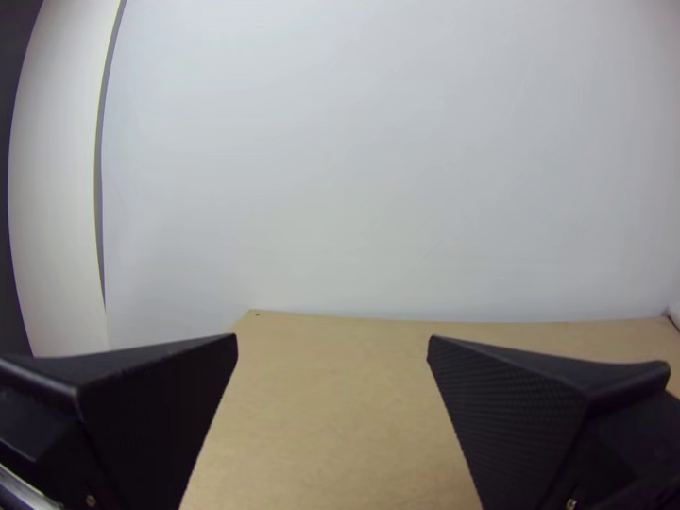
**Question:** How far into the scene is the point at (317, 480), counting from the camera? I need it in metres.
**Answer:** about 0.213 m

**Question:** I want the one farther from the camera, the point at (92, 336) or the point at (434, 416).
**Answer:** the point at (92, 336)

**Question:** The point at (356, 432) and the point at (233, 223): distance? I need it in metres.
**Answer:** about 0.426 m

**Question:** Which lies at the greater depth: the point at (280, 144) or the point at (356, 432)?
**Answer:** the point at (280, 144)

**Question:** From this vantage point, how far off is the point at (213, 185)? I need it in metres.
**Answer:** about 0.561 m

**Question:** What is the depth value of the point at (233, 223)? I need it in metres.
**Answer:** about 0.571 m

